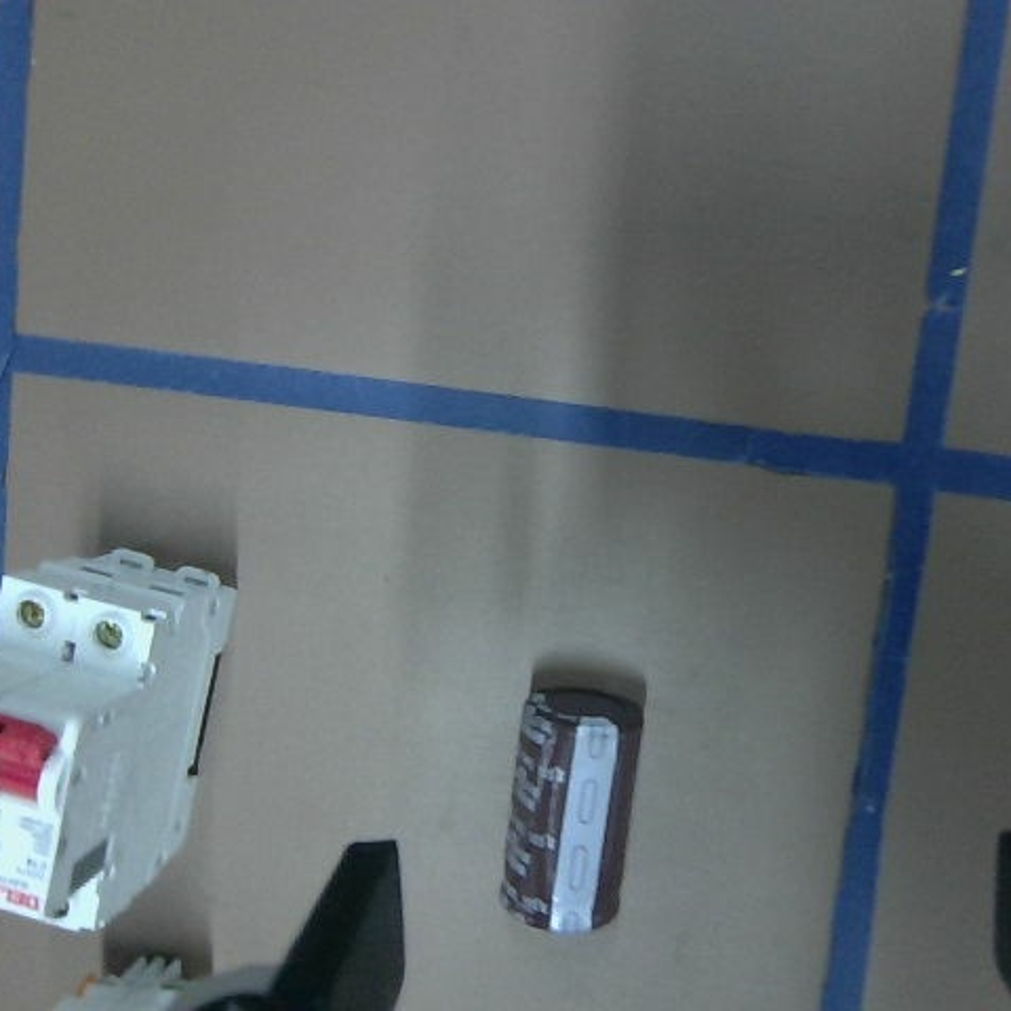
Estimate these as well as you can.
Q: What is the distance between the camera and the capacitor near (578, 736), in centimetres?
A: About 22.7 centimetres.
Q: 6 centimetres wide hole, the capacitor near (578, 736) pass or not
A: Yes.
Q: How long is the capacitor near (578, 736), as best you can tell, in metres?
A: About 0.056 metres.
